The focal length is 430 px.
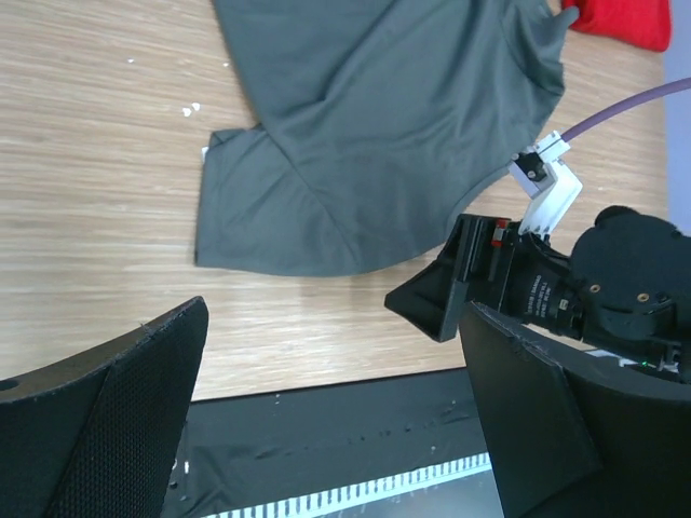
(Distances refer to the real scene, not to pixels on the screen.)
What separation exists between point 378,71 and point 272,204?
19.6 centimetres

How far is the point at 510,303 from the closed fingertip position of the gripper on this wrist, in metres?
0.202

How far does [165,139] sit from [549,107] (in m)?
0.498

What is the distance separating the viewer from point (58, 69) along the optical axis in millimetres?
340

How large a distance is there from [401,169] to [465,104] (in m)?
0.133

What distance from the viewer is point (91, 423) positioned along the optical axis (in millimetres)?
80

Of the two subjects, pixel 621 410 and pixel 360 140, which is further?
pixel 360 140

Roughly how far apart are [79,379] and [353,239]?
1.230 feet

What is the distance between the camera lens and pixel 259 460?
397 mm

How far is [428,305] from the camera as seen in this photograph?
341 millimetres

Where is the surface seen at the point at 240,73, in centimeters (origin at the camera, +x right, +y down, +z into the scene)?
(-10.1, -17.9, 40.2)

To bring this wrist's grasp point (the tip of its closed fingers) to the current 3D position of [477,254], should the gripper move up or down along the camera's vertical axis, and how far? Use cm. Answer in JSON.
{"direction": "up", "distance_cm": 2.4}

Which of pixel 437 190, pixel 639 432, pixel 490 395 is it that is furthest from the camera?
pixel 437 190

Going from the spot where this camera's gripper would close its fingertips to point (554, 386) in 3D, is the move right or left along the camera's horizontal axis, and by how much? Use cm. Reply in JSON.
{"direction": "right", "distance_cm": 4.7}

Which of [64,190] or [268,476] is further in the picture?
[268,476]

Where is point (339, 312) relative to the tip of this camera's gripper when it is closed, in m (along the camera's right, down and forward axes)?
(-0.004, 0.035, 0.291)

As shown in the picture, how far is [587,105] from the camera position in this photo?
2.064 ft

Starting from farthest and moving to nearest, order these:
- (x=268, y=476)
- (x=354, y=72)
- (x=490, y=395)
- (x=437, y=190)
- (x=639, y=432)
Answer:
(x=437, y=190) > (x=354, y=72) > (x=268, y=476) > (x=490, y=395) > (x=639, y=432)

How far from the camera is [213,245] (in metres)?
0.387

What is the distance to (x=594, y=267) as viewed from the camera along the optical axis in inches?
9.10

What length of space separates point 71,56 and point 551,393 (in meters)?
0.419

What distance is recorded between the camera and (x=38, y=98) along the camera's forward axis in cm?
33.3

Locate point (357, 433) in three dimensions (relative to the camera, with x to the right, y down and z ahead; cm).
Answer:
(1.2, 18.0, 44.2)

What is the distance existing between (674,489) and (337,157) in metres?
0.411

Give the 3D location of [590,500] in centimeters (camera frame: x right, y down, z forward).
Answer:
(4.5, 4.4, 7.7)

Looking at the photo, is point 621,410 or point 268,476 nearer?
point 621,410

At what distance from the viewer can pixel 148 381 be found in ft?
0.341
